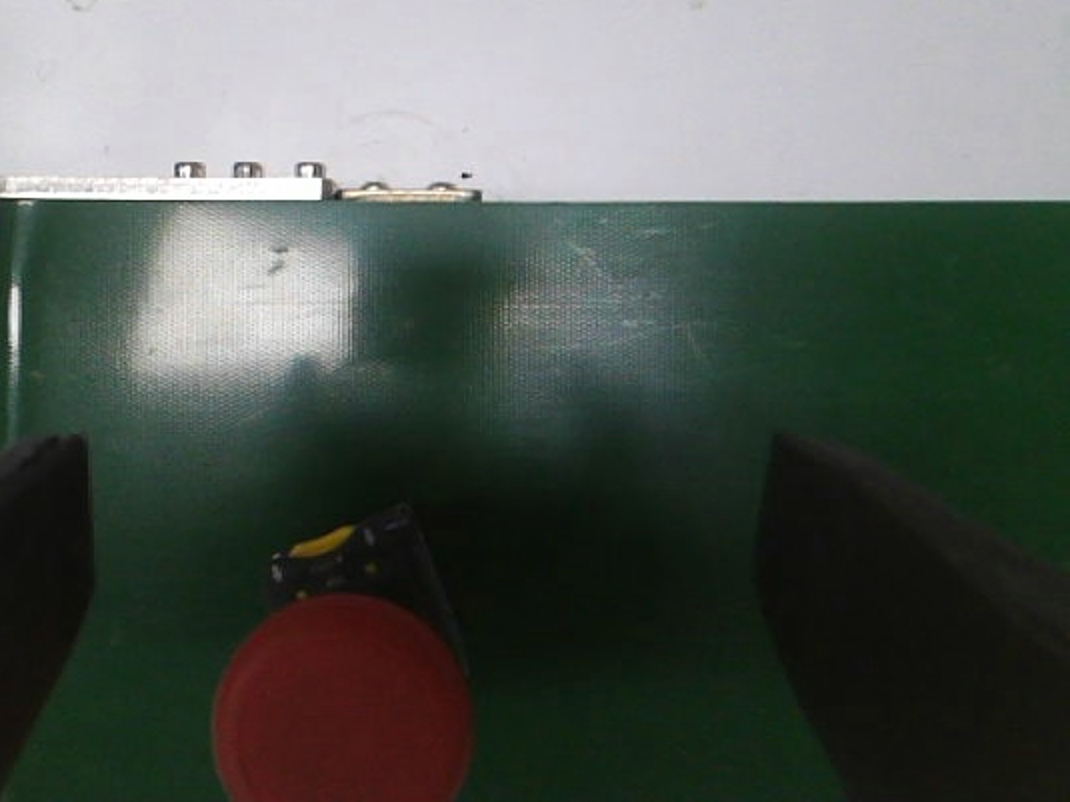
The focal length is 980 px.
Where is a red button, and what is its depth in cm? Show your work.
Location: (343, 701)
Opposite edges: (219, 697), (469, 697)
Size in the image = 469 - 219 = 250 px
Real size ≈ 3.7 cm
Depth = focal length · real size / size in the image = 980 · 3.7 / 250 = 14.5 cm
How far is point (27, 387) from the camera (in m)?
0.224
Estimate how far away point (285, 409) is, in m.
0.222
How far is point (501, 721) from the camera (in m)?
0.217
